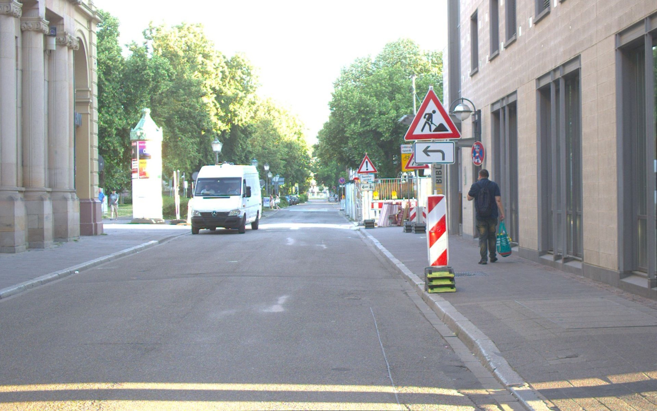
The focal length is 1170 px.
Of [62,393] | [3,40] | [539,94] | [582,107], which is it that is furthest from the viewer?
[3,40]

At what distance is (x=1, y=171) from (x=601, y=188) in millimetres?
15481

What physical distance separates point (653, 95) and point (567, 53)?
426 cm

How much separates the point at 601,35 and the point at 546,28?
442 centimetres

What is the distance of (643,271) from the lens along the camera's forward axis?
15.7 m

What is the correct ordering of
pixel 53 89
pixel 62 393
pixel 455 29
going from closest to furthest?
pixel 62 393 < pixel 53 89 < pixel 455 29

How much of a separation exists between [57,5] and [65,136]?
3922mm

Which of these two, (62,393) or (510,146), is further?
(510,146)

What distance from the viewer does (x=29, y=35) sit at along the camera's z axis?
3006 cm

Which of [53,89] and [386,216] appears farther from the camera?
[386,216]

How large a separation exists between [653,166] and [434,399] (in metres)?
7.85

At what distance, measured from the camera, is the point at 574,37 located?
19.3 m

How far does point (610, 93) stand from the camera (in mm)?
16767

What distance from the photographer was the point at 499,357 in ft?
34.9

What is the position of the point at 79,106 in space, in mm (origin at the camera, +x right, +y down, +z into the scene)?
(-7061, -2700, 33503)

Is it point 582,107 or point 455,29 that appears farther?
point 455,29

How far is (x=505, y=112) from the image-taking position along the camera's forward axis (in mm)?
27647

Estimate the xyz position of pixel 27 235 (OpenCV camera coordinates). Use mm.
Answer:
(-7011, 787, 27488)

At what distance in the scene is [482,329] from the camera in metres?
12.5

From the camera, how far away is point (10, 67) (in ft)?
90.2

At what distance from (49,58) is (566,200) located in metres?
15.6

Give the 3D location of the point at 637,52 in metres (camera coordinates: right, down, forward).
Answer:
(4.16, -1.98, 15.70)

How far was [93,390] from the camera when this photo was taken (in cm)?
896
